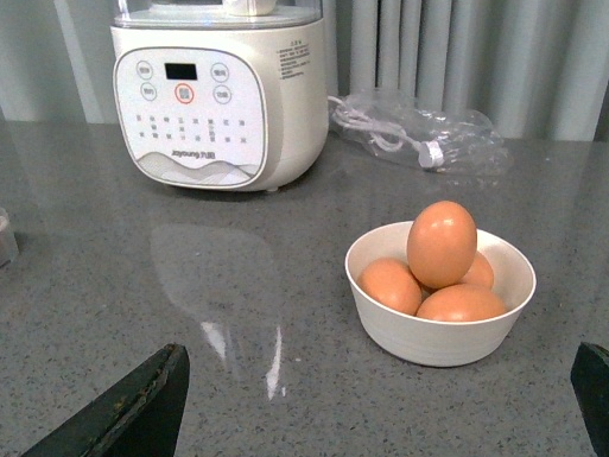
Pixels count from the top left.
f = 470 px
> Please estimate how far the white bowl near 429,336 lies from the spot at pixel 49,214. Tell me briefly.
Best guess: 0.413 m.
> Of the white bowl near 429,336 and the spot at pixel 323,160, which has the smaller depth? Tell me briefly.
The white bowl near 429,336 is closer.
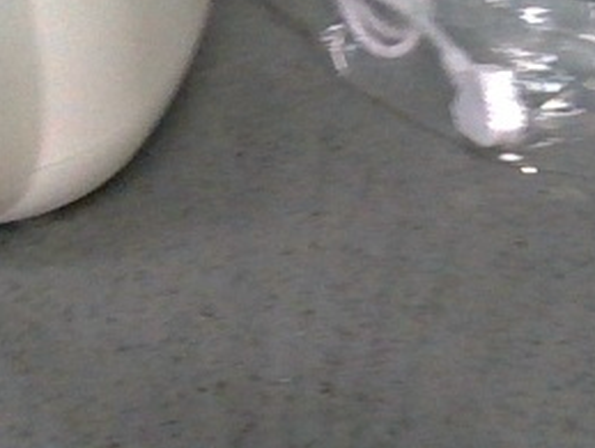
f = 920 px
> Please estimate how far the spot at pixel 586,37 lies from the spot at pixel 469,42. Tell me briefly.
Best guess: 0.048 m.
> Of the spot at pixel 327,134 and the spot at pixel 159,72, which has the smaller depth? Tell me briefly.
The spot at pixel 159,72 is closer.
